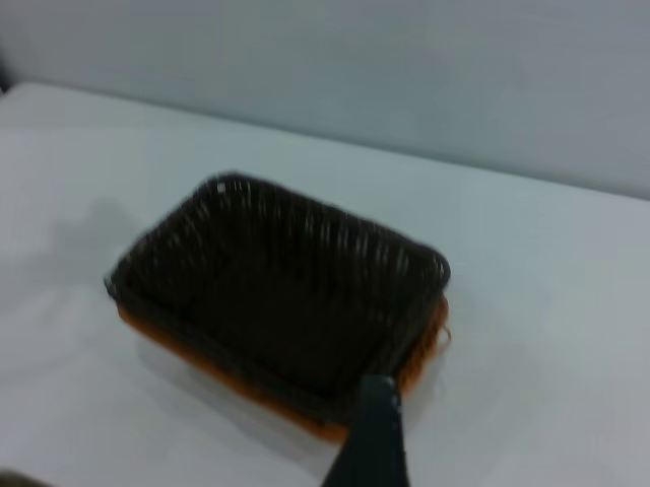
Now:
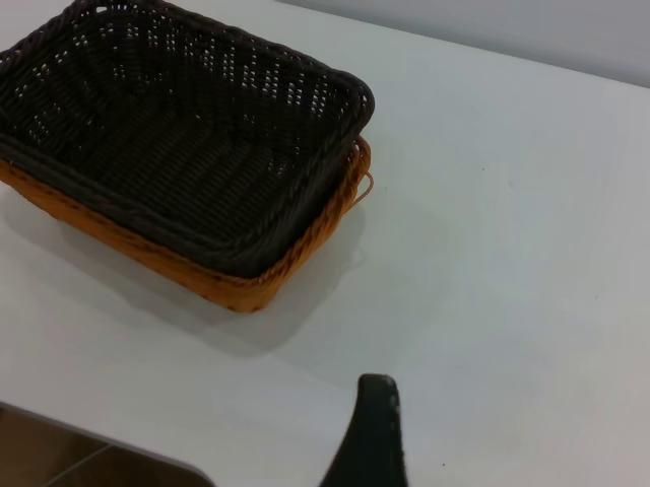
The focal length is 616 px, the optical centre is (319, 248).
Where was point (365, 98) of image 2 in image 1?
[442, 268]
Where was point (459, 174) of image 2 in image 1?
[532, 313]
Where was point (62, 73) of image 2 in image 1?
[189, 241]
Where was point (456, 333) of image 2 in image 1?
[536, 472]
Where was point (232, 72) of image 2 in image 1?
[328, 239]
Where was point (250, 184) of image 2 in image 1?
[343, 330]
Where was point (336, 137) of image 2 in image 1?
[419, 305]
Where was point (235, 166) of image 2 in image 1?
[330, 313]
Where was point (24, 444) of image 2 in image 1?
out of view
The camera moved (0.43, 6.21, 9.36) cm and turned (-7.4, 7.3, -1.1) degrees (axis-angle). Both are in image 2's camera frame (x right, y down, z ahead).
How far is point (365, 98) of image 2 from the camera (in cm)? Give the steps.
In image 1: (442, 268)
Lens distortion: small
Corrected for the turn = (442, 268) rotated by (7.4, -7.3, 1.1) degrees = (363, 190)
Parallax in y = 190 - 98 = 92 px
Pixels from centre = 190 - 248 = -58 px
Depth = (focal length × move down - pixels from centre × move ahead) / parallax = (616 × 6.21 - (-58) × 9.36) / 92 = (3825.36 - (-542.88)) / 92 = 4368.24 / 92 = 47.5 cm
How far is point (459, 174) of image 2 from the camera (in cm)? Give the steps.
In image 1: (532, 313)
Lens distortion: small
Corrected for the turn = (532, 313) rotated by (7.4, -7.3, 1.1) degrees = (446, 235)
Parallax in y = 235 - 174 = 61 px
Pixels from centre = 235 - 248 = -13 px
Depth = (focal length × move down - pixels from centre × move ahead) / parallax = (616 × 6.21 - (-13) × 9.36) / 61 = (3825.36 - (-121.68)) / 61 = 3947.04 / 61 = 64.7 cm
